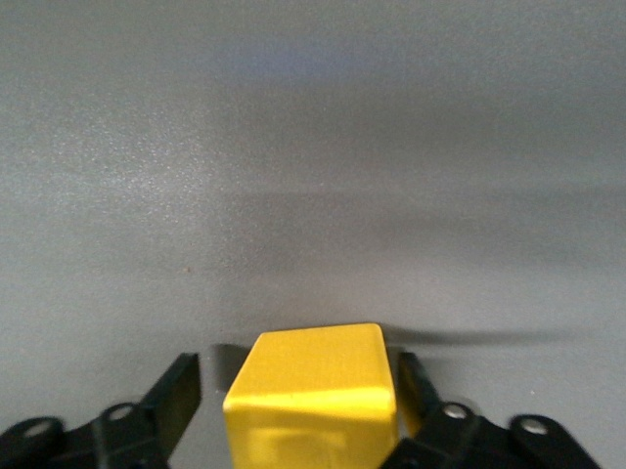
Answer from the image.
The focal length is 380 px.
<question>Straight-line distance, the surface at (327, 92) to the surface at (139, 395)? Reply in plain English.</question>
<answer>From the surface at (327, 92) to the surface at (139, 395) it is 14.9 cm.</answer>
<question>For the surface at (55, 40) and the yellow block, which is farther from the camera? Reply in plain English. (Use 'n/a' if it's out of view.)</question>
<answer>For the surface at (55, 40) versus the yellow block, the deeper object is the surface at (55, 40).</answer>
